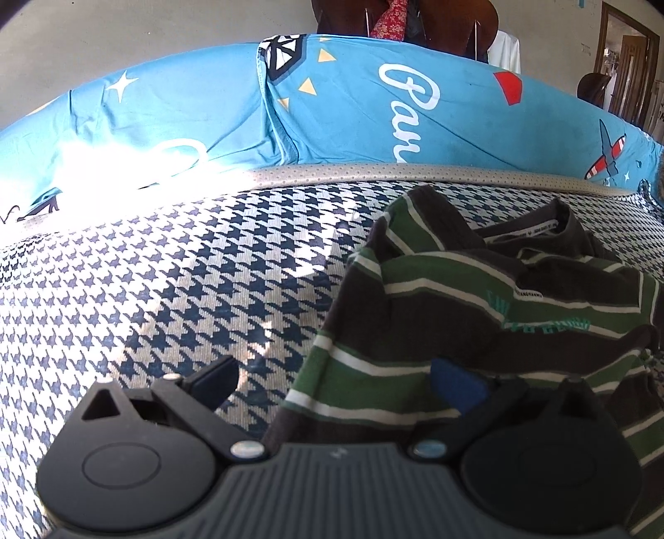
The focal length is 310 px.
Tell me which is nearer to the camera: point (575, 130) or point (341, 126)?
point (341, 126)

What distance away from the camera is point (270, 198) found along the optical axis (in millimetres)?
307

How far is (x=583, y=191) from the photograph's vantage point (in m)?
0.401

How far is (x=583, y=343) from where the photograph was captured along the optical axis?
19.7cm

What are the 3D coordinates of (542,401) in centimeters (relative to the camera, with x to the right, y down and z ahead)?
(6.4, 3.7, 7.7)

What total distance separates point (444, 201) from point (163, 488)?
0.788ft

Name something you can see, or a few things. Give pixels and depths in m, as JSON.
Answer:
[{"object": "striped shirt", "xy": [477, 307], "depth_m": 0.189}, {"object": "houndstooth cover", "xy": [166, 290], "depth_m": 0.221}, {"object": "blue printed sheet", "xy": [353, 120], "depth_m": 0.330}]

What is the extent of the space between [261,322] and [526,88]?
49.3 centimetres

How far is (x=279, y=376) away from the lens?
0.185 m

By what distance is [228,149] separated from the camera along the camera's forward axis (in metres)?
0.318

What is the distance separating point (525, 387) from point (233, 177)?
0.338m

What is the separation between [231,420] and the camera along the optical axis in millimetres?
162

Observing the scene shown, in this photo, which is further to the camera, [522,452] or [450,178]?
[450,178]

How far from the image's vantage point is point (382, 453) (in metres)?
0.060

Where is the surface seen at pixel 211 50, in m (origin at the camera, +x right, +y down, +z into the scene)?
(-0.151, -0.280, 0.265)

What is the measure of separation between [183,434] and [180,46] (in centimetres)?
114.3

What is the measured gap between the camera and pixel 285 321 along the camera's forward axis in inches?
8.30

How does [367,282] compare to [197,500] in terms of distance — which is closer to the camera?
[197,500]
